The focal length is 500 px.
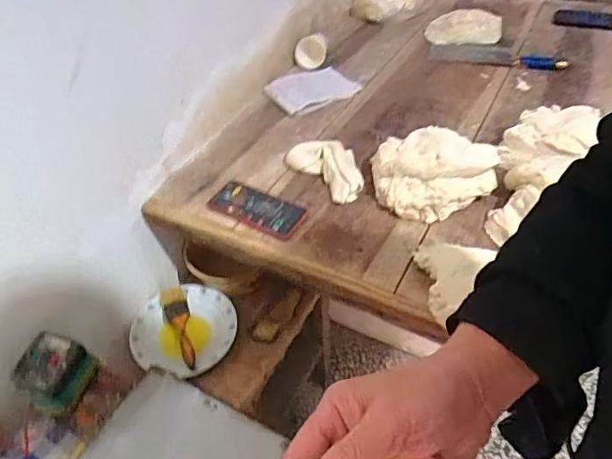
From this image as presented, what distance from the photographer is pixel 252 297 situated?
1.011 metres

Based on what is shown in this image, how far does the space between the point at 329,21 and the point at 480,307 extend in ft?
3.776

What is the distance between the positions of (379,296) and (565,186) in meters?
0.371

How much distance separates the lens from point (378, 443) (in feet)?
0.913

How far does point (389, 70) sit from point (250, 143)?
42.1cm

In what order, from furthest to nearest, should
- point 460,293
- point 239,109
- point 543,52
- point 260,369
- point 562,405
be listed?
point 543,52 → point 239,109 → point 260,369 → point 460,293 → point 562,405

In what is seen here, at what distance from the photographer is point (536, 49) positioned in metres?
1.255

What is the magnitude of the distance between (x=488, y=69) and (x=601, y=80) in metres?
0.239

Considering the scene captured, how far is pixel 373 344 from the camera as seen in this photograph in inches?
58.01

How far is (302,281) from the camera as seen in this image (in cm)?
76.7

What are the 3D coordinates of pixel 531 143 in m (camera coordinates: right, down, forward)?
(0.395, -0.152, 0.904)

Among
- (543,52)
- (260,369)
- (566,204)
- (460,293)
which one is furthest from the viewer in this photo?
(543,52)

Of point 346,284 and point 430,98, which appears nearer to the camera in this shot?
point 346,284

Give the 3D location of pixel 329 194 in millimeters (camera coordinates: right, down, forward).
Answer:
(41, -62, 886)

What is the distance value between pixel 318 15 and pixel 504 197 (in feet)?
2.255

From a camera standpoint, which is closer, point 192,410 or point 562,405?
point 562,405

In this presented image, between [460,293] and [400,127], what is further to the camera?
[400,127]

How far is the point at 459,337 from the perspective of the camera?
0.338m

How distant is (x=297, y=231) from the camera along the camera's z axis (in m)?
0.822

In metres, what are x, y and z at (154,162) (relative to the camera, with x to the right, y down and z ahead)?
(-0.268, -0.119, 0.862)

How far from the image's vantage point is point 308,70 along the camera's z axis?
1.185 m

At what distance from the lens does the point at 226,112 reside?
101.1cm

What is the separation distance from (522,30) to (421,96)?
0.450 meters
